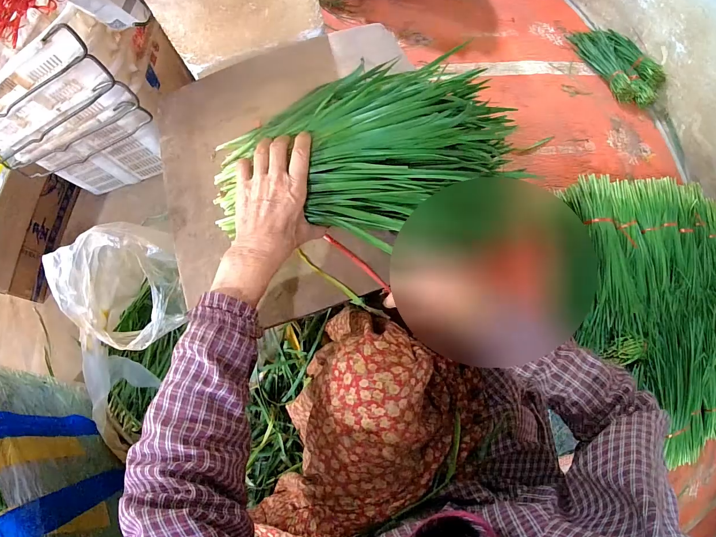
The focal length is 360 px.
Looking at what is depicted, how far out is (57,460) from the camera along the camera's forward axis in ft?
1.26

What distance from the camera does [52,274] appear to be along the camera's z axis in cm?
34.3

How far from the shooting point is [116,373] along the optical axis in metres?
0.56

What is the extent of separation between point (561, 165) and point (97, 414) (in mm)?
1262

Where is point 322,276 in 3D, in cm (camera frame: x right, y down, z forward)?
(-4.2, 0.9, 42.3)

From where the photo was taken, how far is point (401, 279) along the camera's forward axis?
0.30 m

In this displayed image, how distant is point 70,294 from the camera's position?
36.1cm

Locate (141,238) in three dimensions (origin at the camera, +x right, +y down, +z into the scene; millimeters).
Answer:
(-286, -39, 406)

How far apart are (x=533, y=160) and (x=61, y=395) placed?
4.201ft

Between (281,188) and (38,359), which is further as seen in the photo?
(38,359)

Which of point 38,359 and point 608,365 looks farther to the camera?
point 38,359

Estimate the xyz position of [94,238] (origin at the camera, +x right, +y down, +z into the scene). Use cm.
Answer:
(-34.0, -3.7, 36.7)

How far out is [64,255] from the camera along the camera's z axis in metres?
0.34

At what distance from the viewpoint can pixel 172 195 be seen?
0.45 m

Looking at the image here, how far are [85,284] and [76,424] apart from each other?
1.319ft

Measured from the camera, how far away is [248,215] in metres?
0.34

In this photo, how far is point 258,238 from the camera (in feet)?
1.08

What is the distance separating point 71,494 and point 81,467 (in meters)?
0.08

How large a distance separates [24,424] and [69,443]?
10.2 cm

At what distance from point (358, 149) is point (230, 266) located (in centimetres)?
18.2
